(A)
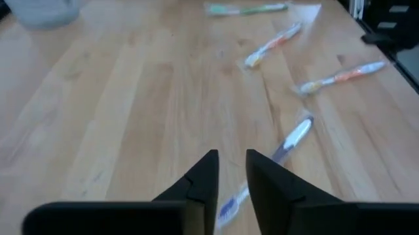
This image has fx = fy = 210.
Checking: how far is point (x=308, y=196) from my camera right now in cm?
approx. 6.1 centimetres
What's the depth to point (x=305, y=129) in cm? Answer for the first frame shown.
approx. 26.2 centimetres
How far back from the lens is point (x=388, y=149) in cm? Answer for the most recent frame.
approx. 25.1 centimetres
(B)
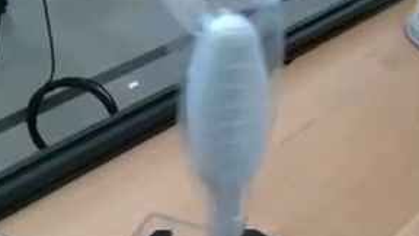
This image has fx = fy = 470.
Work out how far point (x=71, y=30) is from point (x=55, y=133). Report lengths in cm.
approx. 70.5 centimetres
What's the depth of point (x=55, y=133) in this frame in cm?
approx. 154.8 centimetres
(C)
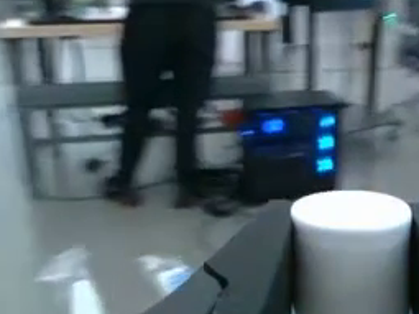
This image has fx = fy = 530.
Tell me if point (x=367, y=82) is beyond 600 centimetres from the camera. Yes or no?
no
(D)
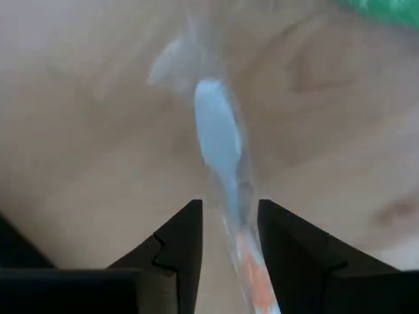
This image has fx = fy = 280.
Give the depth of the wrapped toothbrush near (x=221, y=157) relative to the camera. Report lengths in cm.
approx. 11.3 centimetres
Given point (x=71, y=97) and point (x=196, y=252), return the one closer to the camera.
point (x=196, y=252)
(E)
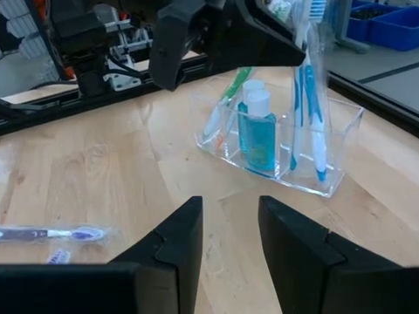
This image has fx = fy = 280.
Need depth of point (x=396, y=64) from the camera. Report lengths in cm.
approx. 234.5 centimetres
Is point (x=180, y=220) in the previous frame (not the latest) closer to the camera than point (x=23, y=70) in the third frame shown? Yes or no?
yes
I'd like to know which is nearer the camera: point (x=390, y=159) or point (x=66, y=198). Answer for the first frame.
point (x=66, y=198)
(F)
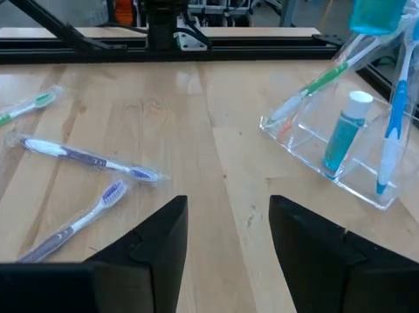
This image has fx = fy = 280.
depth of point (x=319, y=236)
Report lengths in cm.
approx. 7.1 centimetres
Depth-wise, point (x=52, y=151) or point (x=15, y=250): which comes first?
point (x=15, y=250)
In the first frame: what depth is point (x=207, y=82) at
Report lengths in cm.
approx. 31.4 centimetres
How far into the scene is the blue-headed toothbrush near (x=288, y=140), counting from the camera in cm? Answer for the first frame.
approx. 25.2 centimetres
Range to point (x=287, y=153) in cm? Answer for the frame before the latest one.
approx. 30.9 centimetres
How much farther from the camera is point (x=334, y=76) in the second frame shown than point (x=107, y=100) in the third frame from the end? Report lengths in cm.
29.2 centimetres
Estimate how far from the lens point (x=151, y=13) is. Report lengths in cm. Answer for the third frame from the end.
approx. 9.4 centimetres
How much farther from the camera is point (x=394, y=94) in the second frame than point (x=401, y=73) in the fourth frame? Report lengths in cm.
29.1 centimetres
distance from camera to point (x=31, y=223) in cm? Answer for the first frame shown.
approx. 3.7 centimetres
